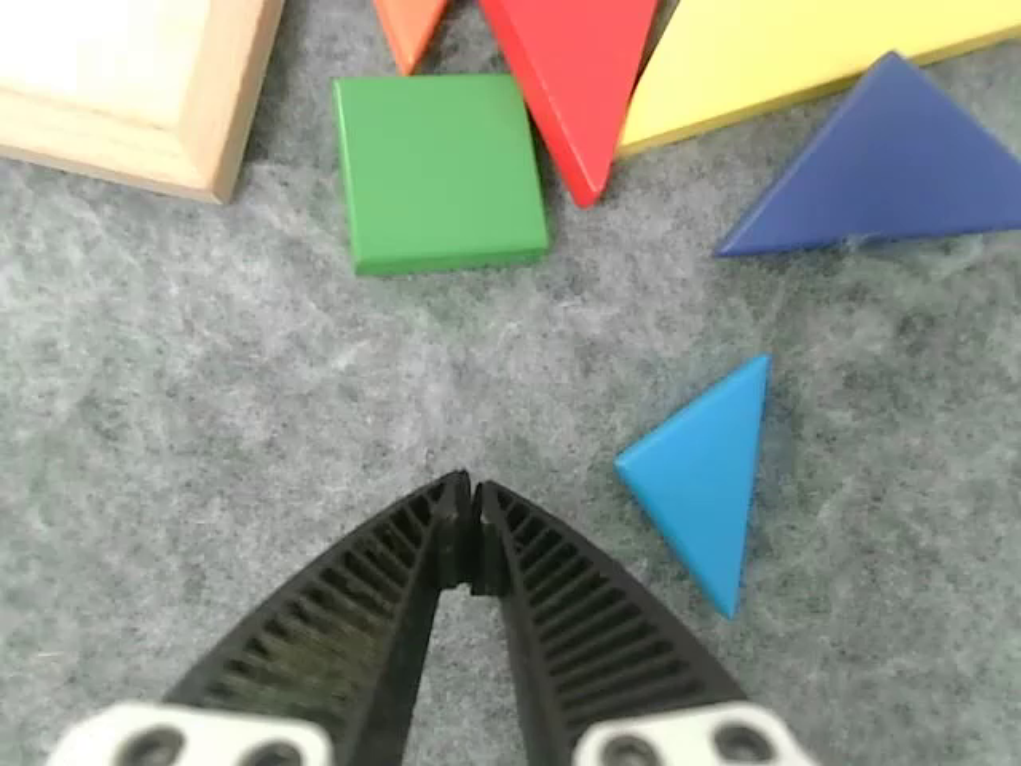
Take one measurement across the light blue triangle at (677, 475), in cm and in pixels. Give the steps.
True size ≈ 2.4 cm
Edges: (617, 468), (753, 486)
Size in pixels = √((753 − 617)² + (486 − 468)²) = 137 px
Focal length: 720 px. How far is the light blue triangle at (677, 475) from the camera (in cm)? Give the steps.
Depth = focal length × true size ÷ size in pixels = 720 × 2.4 ÷ 137 = 12.6 cm
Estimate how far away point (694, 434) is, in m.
0.13
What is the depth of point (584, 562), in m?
0.10
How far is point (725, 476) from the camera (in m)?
0.13
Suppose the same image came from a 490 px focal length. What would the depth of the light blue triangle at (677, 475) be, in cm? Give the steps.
Depth = focal length × true size ÷ size in pixels = 490 × 2.4 ÷ 137 = 8.6 cm
